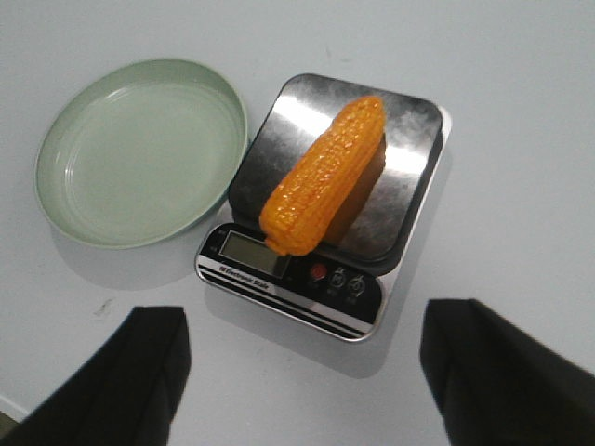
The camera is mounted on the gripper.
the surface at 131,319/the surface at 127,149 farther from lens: surface at 127,149
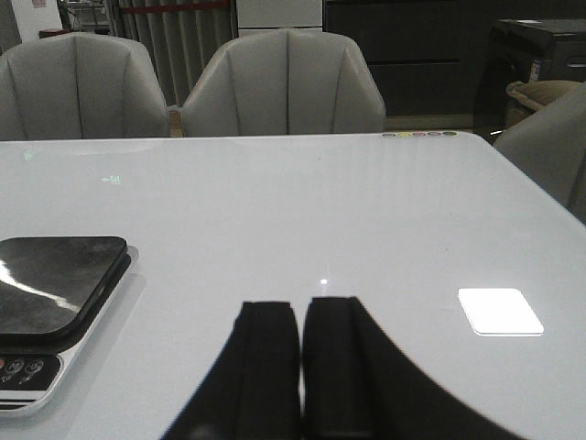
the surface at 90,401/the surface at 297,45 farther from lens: surface at 297,45
